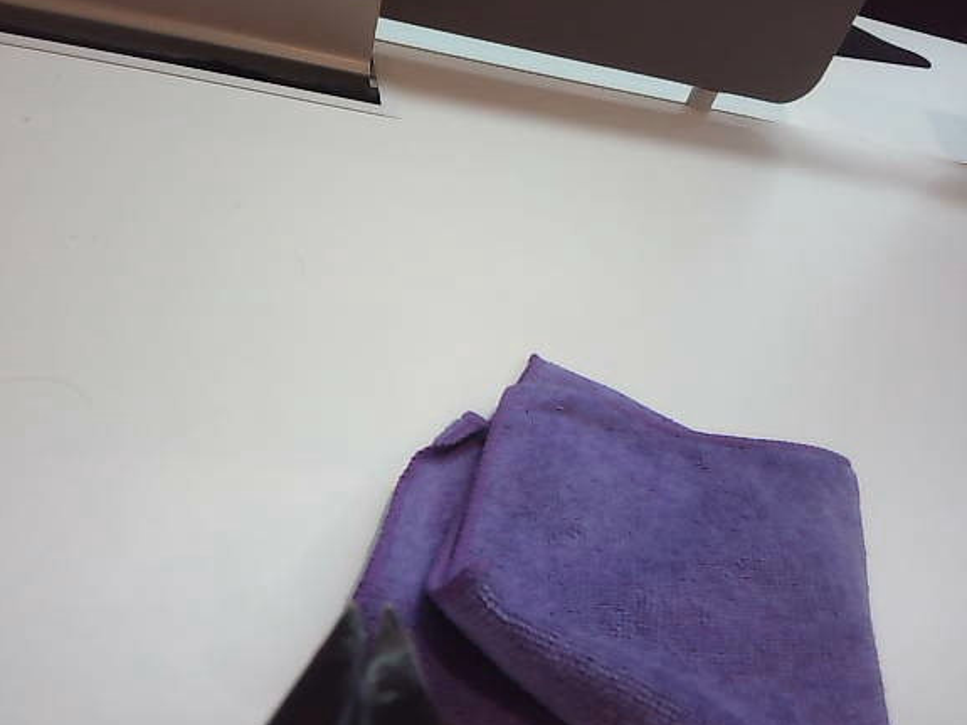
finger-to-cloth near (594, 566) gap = 16 cm
